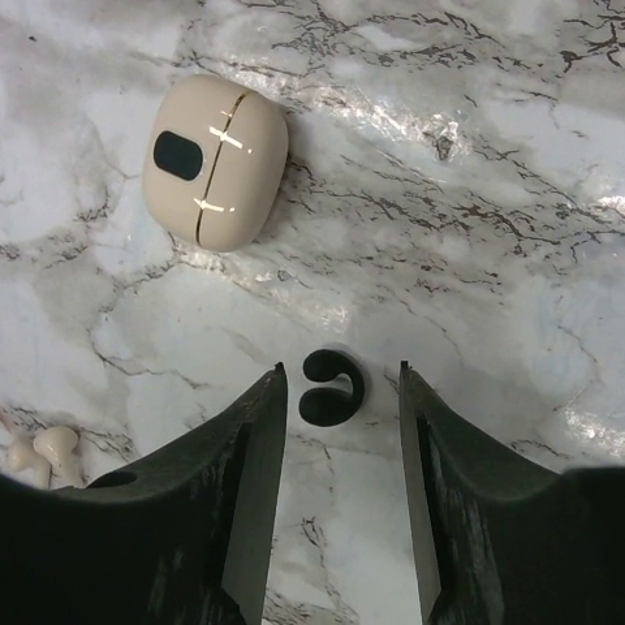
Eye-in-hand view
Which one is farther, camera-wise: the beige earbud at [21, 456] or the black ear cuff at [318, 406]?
The beige earbud is more distant.
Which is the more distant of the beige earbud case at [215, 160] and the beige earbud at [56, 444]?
It's the beige earbud.
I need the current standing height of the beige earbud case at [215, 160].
Its top is 2.4 cm up.
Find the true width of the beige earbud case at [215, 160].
Approximately 4.2 cm.
